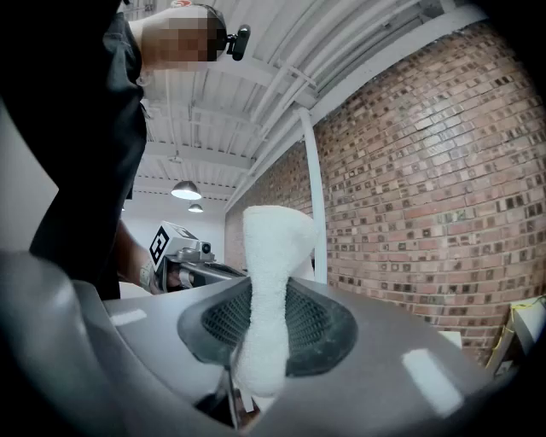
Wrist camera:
does pixel (275, 261) sit further than 4 centimetres away from the lens
True or false?
true
How far are pixel (275, 261) and the cloth at (274, 256) from each other?
0.4 centimetres
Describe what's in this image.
A gripper holds a white fuzzy cloth in a room with a brick wall, while a person in dark clothes with a head-mounted device stands at the left.
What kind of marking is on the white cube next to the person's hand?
black and white square marker
Camera distance of the cloth at (274, 256)?
9.9 centimetres
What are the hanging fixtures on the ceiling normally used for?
lighting the room
